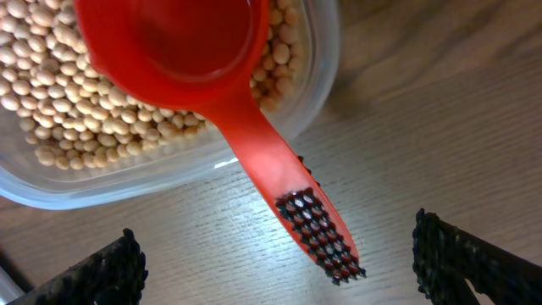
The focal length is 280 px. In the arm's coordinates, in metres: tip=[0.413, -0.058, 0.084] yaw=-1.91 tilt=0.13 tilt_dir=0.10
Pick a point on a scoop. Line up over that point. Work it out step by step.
Scoop: at (175, 49)
Spot straight below the gripper: (270, 223)
Gap right in the picture: about -0.038 m
Gap up in the picture: about 0.067 m
Picture right, in the arm's axes = (cos(yaw), sin(yaw)) = (cos(-1.91), sin(-1.91)) = (-0.333, -0.943)
Picture up, in the arm's axes = (-sin(yaw), cos(yaw)) = (0.943, -0.333)
Move = gap right * picture right + gap up * picture up = -0.038 * (-0.333, -0.943) + 0.067 * (0.943, -0.333) = (0.076, 0.014) m
New position = tip + move = (0.413, -0.058) + (0.076, 0.014) = (0.489, -0.044) m
Distance to move = sqrt(0.076^2 + 0.014^2) = 0.077 m
Lined up already (within 0.02 m)? 0.077 >= 0.02, so no
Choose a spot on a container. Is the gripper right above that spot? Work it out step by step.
Container: at (38, 185)
Spot straight below the gripper: (270, 223)
Gap right in the picture: about -0.102 m
Gap up in the picture: about 0.011 m
Picture right, in the arm's axes = (cos(yaw), sin(yaw)) = (cos(-1.91), sin(-1.91)) = (-0.333, -0.943)
Picture up, in the arm's axes = (-sin(yaw), cos(yaw)) = (0.943, -0.333)
Move = gap right * picture right + gap up * picture up = -0.102 * (-0.333, -0.943) + 0.011 * (0.943, -0.333) = (0.044, 0.093) m
New position = tip + move = (0.413, -0.058) + (0.044, 0.093) = (0.457, 0.035) m
Distance to move = sqrt(0.044^2 + 0.093^2) = 0.103 m
Lined up (within 0.02 m)? 0.103 >= 0.02, so no
